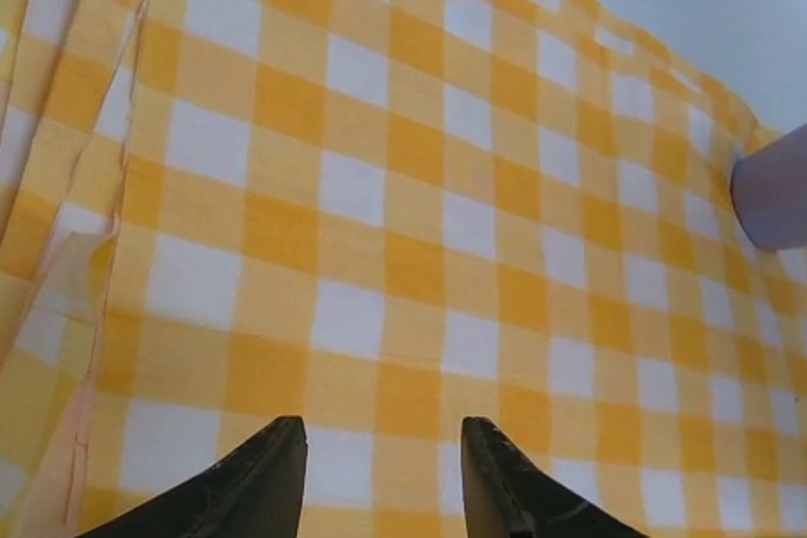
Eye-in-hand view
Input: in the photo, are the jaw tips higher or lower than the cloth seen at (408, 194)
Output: lower
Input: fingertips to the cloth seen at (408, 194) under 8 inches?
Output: yes
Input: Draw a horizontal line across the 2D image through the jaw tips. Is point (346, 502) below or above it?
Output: below
